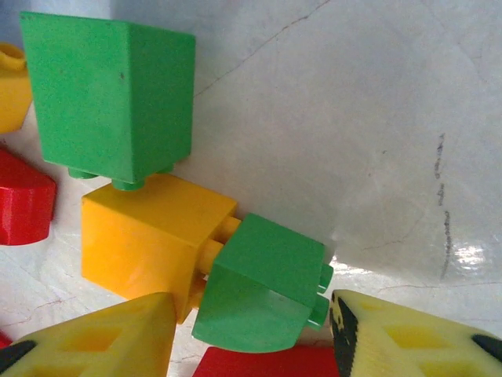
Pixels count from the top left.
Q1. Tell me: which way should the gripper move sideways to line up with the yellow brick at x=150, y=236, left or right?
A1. left

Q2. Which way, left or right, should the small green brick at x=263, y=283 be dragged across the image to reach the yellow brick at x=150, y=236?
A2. left

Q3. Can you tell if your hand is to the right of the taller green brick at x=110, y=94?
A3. yes

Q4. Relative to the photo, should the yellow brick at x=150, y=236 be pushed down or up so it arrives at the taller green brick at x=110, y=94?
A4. up

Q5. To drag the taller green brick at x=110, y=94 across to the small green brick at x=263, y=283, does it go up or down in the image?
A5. down

